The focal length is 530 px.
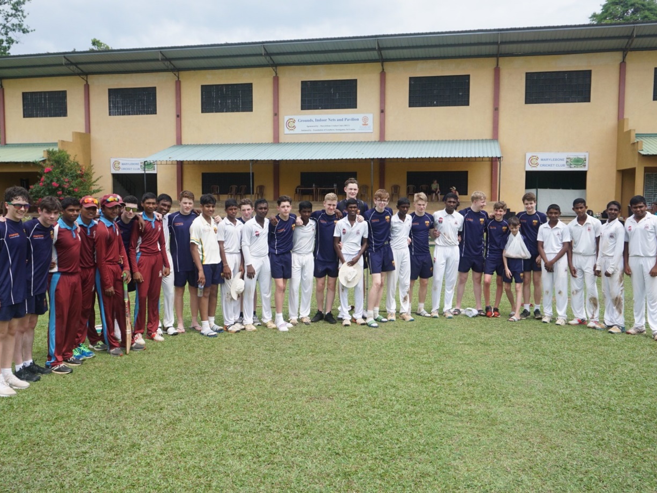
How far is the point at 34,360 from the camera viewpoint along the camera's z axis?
6043 millimetres

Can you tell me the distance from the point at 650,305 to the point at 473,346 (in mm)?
2633

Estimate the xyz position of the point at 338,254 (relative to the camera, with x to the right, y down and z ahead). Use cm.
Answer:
(14, 11, 789)

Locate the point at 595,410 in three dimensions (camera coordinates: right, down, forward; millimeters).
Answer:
(2340, 1432, 4657)

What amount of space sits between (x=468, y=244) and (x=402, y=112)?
16.2 m

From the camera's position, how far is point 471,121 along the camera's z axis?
2307cm

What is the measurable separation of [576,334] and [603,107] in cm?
1800

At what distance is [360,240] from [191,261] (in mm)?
2465

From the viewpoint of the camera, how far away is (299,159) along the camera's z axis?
2215cm

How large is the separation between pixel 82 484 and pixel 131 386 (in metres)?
1.82

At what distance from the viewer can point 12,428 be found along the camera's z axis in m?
4.23

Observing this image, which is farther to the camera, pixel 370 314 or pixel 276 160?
pixel 276 160

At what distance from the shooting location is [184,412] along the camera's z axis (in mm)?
4574

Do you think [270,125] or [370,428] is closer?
[370,428]

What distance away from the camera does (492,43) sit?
21633 millimetres

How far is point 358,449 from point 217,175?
75.7ft

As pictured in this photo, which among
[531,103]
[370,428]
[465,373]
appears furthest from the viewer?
[531,103]

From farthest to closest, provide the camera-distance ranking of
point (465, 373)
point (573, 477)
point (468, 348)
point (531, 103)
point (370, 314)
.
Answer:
point (531, 103), point (370, 314), point (468, 348), point (465, 373), point (573, 477)

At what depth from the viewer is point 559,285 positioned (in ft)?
26.4

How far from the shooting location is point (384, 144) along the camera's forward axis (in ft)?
76.4

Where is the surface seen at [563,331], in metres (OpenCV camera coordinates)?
(3.31, 1.20, 7.48)

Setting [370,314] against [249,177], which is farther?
[249,177]

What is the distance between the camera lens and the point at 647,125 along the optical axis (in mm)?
21844
